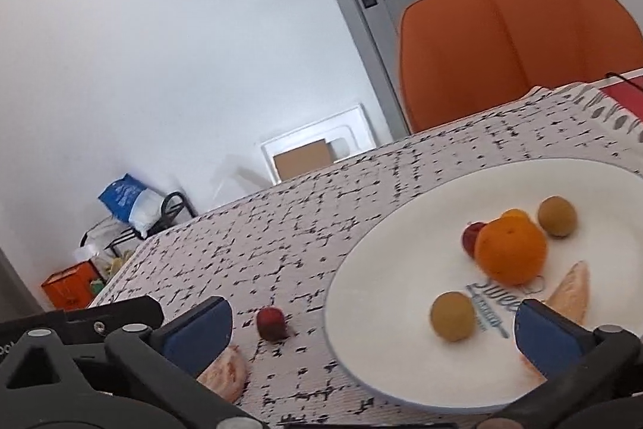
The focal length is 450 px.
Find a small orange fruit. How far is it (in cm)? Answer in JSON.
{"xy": [511, 243], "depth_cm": 23.6}
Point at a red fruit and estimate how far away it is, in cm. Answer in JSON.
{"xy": [270, 321], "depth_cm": 29.5}
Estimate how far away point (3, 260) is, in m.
2.01
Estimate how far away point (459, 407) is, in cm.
15.5
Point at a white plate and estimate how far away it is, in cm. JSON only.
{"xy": [630, 235], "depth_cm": 22.2}
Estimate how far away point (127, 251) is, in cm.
198.2
